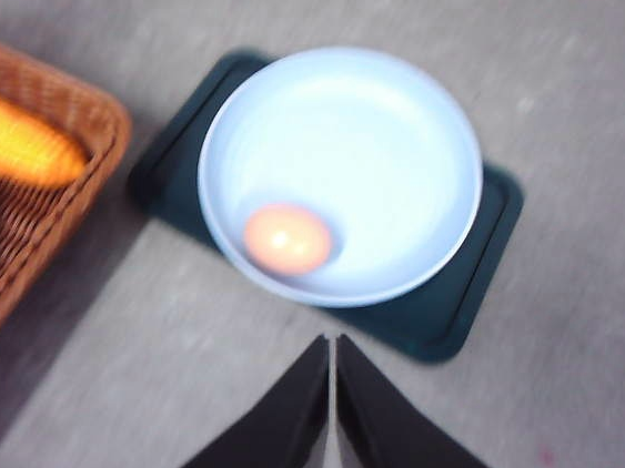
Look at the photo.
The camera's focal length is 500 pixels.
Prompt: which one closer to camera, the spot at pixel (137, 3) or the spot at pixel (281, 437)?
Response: the spot at pixel (281, 437)

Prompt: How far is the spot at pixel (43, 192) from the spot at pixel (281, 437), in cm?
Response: roughly 34.5cm

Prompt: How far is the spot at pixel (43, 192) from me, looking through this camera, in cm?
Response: roughly 36.2cm

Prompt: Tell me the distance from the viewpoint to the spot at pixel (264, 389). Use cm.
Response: roughly 32.6cm

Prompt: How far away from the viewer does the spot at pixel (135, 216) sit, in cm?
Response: roughly 37.0cm

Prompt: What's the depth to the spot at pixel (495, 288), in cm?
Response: roughly 35.7cm

